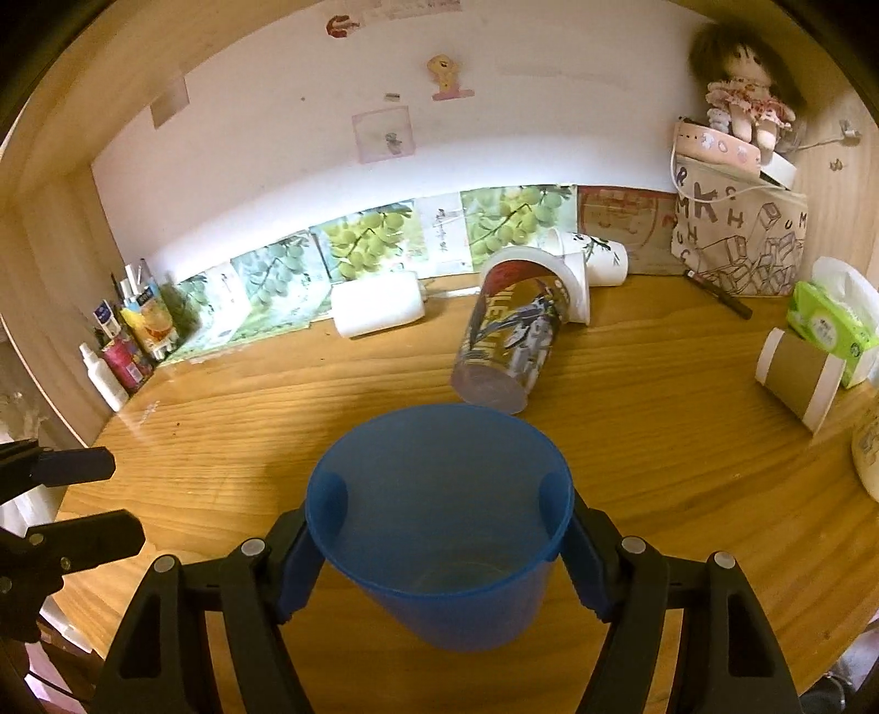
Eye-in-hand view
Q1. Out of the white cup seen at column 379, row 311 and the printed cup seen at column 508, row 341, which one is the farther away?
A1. the white cup

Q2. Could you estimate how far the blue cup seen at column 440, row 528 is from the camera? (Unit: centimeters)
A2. 11.7 cm

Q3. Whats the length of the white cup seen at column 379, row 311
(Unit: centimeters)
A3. 9.6 cm

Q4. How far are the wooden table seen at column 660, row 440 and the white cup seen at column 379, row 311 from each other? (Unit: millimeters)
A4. 275 mm

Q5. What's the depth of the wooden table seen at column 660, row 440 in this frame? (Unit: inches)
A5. 7.9 in

